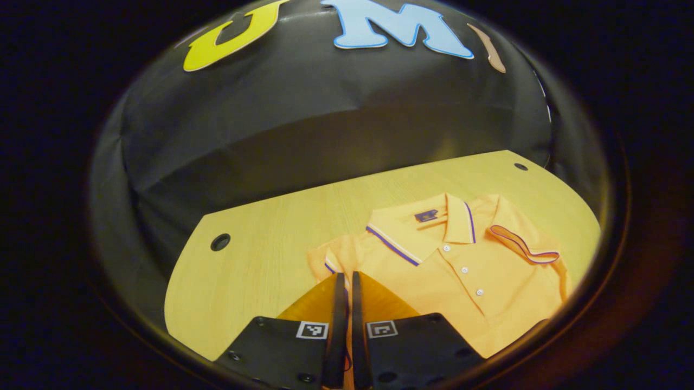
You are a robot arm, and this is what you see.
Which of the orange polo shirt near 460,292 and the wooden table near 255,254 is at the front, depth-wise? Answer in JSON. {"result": "orange polo shirt"}
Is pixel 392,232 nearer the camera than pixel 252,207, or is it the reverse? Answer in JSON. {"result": "pixel 392,232"}
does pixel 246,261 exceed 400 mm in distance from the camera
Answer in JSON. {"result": false}
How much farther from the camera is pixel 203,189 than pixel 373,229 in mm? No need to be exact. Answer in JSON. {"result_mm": 118}
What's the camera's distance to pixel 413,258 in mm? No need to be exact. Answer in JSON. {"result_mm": 191}
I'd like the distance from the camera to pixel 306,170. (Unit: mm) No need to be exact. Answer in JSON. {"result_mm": 376}
